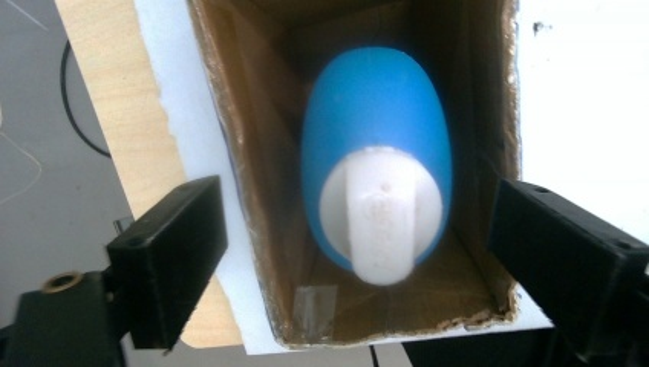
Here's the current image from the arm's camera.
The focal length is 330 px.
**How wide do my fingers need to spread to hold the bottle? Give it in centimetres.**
about 5.1 cm

